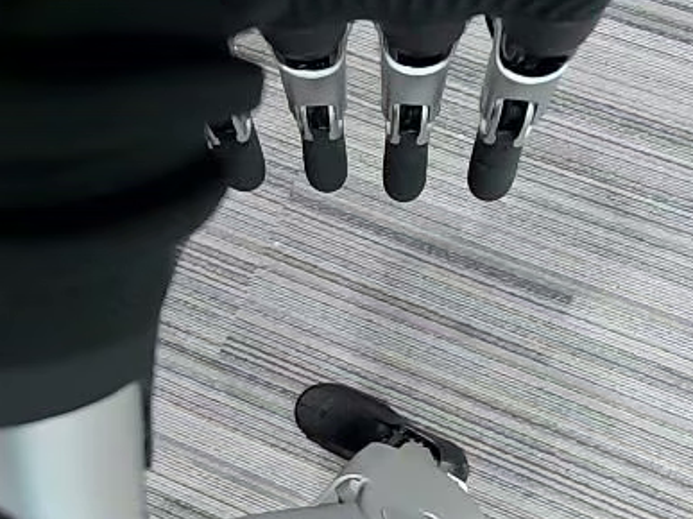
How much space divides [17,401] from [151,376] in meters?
0.019

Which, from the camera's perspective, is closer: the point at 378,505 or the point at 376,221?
the point at 378,505

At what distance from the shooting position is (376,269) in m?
0.603

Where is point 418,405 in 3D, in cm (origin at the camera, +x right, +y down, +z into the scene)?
(7.3, 14.9, 55.9)

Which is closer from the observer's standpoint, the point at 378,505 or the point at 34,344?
the point at 34,344

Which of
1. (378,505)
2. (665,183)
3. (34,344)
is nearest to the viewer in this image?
(34,344)

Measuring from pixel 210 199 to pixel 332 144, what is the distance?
12.6 cm

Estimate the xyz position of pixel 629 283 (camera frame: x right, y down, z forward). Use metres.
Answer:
(0.288, 0.025, 0.569)

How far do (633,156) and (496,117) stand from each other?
521 millimetres

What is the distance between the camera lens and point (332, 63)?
0.524 ft

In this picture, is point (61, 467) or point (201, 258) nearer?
point (61, 467)

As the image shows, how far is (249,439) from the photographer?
1.876 feet

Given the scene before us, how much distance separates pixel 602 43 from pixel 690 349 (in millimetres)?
344

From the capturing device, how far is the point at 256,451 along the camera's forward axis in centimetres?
56.8

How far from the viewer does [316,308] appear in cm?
60.0

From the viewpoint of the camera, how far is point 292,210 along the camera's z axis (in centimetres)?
63.3

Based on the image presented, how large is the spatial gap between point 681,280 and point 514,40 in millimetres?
539

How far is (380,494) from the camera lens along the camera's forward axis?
10.89 inches

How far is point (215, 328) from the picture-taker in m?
0.608

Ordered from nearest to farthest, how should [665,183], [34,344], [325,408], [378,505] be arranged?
[34,344], [378,505], [325,408], [665,183]

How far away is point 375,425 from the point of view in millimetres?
540

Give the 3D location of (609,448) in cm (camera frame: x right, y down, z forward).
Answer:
(25.7, 18.4, 52.9)
